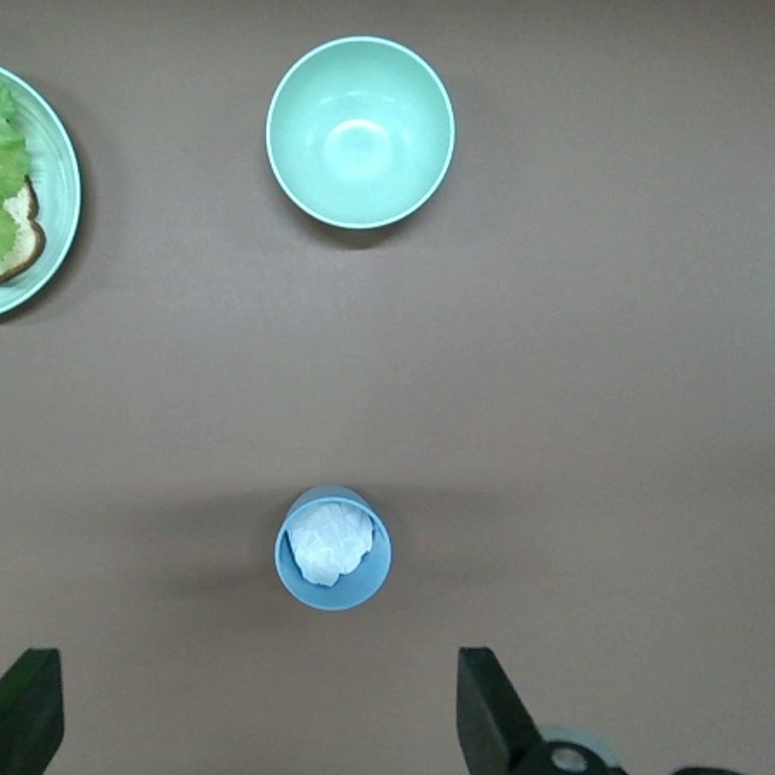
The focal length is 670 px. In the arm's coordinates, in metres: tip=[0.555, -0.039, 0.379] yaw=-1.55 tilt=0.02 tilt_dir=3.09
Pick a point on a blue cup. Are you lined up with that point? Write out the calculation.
Blue cup: at (355, 587)
Going straight down, the gripper lands at: (293, 431)
Gap right in the picture: about 0.044 m
Gap up in the picture: about -0.103 m
Picture right, in the arm's axes = (cos(yaw), sin(yaw)) = (cos(-1.55), sin(-1.55)) = (0.021, -1.000)
Picture up, in the arm's axes = (-sin(yaw), cos(yaw)) = (1.000, 0.021)
Move = gap right * picture right + gap up * picture up = 0.044 * (0.021, -1.000) + (-0.103) * (1.000, 0.021) = (-0.102, -0.046) m
Target = tip + move = (0.555, -0.039) + (-0.102, -0.046) = (0.453, -0.085) m
Distance to move = sqrt((-0.102)^2 + (-0.046)^2) = 0.112 m
Lined up (within 0.02 m)? 0.112 >= 0.02, so no
